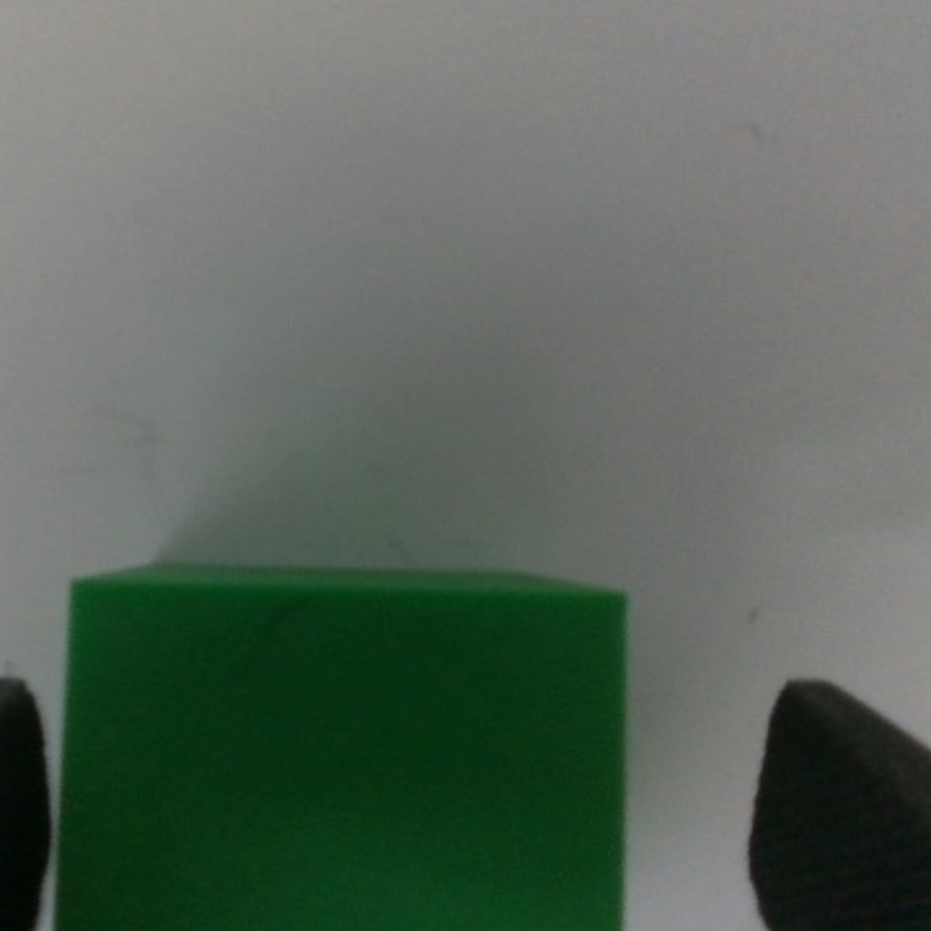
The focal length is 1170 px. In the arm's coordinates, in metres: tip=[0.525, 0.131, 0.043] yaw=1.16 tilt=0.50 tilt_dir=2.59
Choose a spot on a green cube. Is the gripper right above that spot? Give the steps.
Green cube: at (350, 751)
Spot straight below the gripper: (391, 786)
Offset right in the picture ≈ -0.006 m
Offset up in the picture ≈ 0.005 m
Picture right, in the arm's axes = (cos(yaw), sin(yaw)) = (cos(1.16), sin(1.16)) = (0.399, 0.917)
Picture up, in the arm's axes = (-sin(yaw), cos(yaw)) = (-0.917, 0.399)
Move = offset right × picture right + offset up × picture up = -0.006 × (0.399, 0.917) + 0.005 × (-0.917, 0.399) = (-0.007, -0.004) m
New position = tip + move = (0.525, 0.131) + (-0.007, -0.004) = (0.518, 0.127) m
Length of the move = √((-0.007)² + (-0.004)²) = 0.008 m
Lined up (within 0.02 m)? 0.008 < 0.02, so yes
